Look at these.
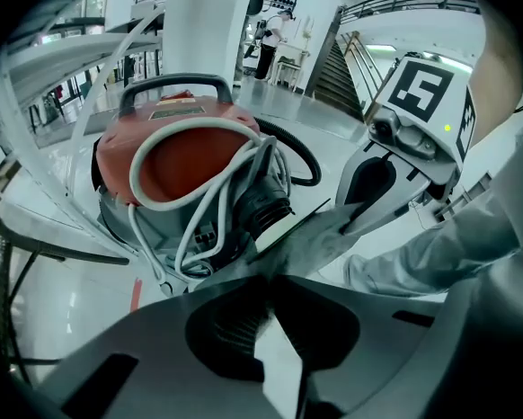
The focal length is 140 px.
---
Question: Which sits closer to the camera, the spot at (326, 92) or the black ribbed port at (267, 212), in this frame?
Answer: The black ribbed port at (267, 212)

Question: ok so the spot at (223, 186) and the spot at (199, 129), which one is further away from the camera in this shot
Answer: The spot at (223, 186)

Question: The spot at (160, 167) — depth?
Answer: 9.0 cm

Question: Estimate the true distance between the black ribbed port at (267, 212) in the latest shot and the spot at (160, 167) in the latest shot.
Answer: 9.7 cm

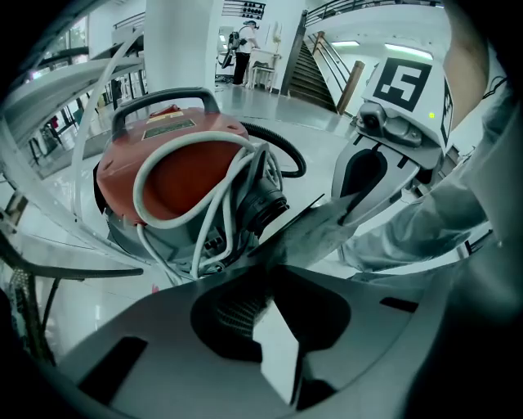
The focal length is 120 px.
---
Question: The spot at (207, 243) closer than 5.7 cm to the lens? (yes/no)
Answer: No

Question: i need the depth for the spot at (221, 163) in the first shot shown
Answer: 11.6 cm

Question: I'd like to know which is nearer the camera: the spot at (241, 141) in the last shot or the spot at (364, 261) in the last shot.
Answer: The spot at (241, 141) in the last shot

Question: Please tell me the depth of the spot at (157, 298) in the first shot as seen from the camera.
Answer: 31.2 cm

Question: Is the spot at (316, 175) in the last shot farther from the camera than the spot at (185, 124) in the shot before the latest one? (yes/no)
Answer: Yes

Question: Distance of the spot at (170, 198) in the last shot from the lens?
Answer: 9.1 cm

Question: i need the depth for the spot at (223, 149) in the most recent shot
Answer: 10.0 cm

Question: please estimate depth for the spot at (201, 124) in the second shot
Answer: 11.3 cm

